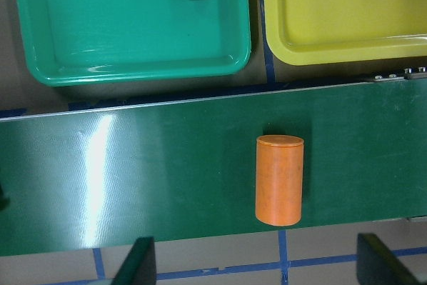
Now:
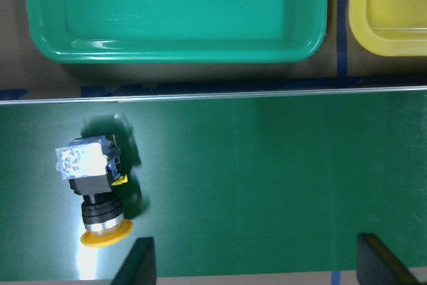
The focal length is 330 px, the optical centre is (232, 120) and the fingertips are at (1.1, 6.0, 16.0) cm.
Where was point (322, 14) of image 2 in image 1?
[246, 35]
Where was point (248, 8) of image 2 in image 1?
[193, 35]
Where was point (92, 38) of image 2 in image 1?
[74, 66]
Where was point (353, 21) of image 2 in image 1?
[270, 40]
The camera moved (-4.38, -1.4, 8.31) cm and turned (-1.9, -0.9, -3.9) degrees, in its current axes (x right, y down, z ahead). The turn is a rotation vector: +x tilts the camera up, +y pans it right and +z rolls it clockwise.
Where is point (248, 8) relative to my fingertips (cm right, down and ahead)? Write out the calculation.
Same point in image 1: (193, 35)
Lens distortion: small
Without the rotation = (193, 35) rotated by (1.9, 0.9, 3.9) degrees = (204, 21)
Disparity in x = 204 − 248 = -44 px
Pixels from centre = 204 − 232 = -28 px
Depth = (focal length × move right − pixels from centre × move ahead) / disparity = (330 × (-4.38) − (-28) × 8.31) / (-44) = (-1445.4 − (-232.68)) / (-44) = -1212.72 / (-44) = 27.6 cm
Right of the camera = (x − centre x) × depth / focal length = (248 − 232) × 27.6 / 330 = 1.3 cm
Down from the camera = (y − centre y) × depth / focal length = (8 − 120) × 27.6 / 330 = -9.4 cm
Offset = (right, down, depth) − fingertips = (1.3, -9.4, 27.6) − (1.1, 6.0, 16.0) = (0.2, -15.4, 11.6) cm
Would closing now pinch that exact spot? no
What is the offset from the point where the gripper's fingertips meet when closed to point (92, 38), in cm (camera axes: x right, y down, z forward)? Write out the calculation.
Same point in image 1: (74, 66)
Lens distortion: small
Without the rotation = (74, 66) rotated by (1.9, 0.9, 3.9) degrees = (84, 45)
Disparity in x = 84 − 92 = -8 px, too small to triangulate
Depth ≈ 27.9 cm
Right of the camera = (x − centre x) × depth / focal length = (92 − 232) × 27.9 / 330 = -11.8 cm
Down from the camera = (y − centre y) × depth / focal length = (38 − 120) × 27.9 / 330 = -6.9 cm
Offset = (right, down, depth) − fingertips = (-11.8, -6.9, 27.9) − (1.1, 6.0, 16.0) = (-12.9, -12.9, 11.9) cm
Would closing now pinch that exact spot? no
